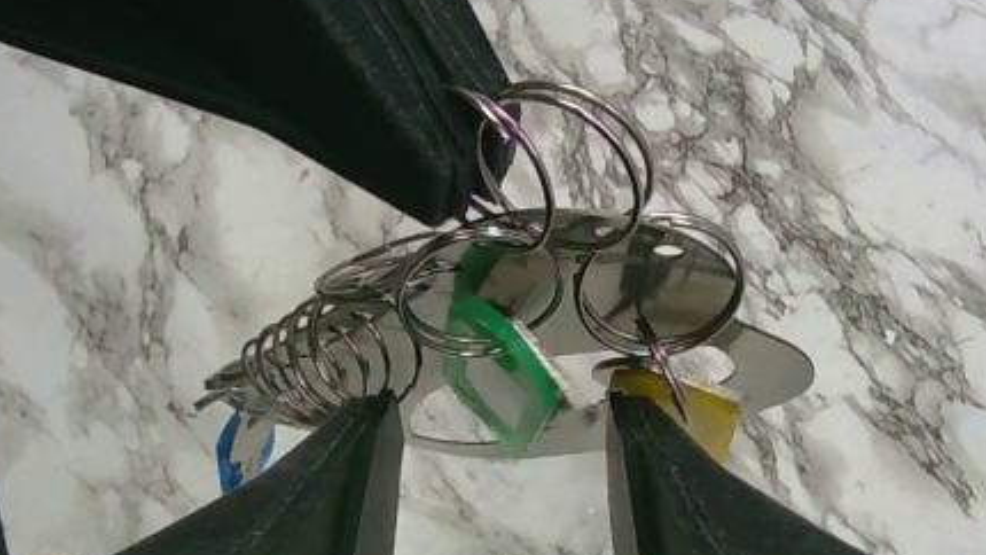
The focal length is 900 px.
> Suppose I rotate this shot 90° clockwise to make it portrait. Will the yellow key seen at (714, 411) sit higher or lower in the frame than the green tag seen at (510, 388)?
lower
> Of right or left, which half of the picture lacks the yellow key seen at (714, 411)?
left
